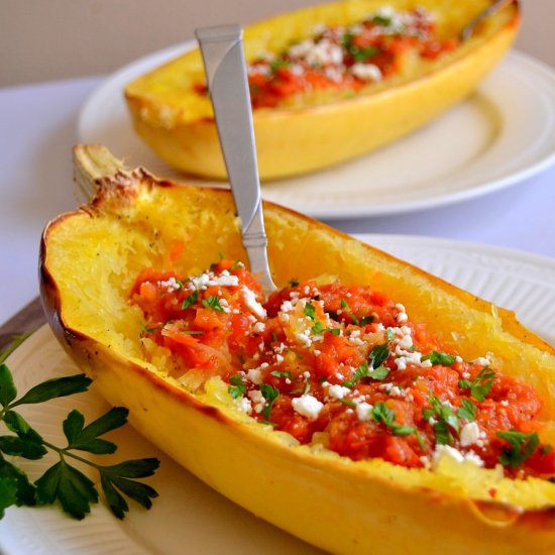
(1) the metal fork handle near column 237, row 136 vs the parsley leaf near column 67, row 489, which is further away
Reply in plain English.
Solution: Of the metal fork handle near column 237, row 136 and the parsley leaf near column 67, row 489, the one farther from the camera is the metal fork handle.
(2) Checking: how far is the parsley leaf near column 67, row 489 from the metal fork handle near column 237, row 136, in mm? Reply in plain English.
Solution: Taking depth into account, the parsley leaf near column 67, row 489 and the metal fork handle near column 237, row 136 are 189 mm apart.
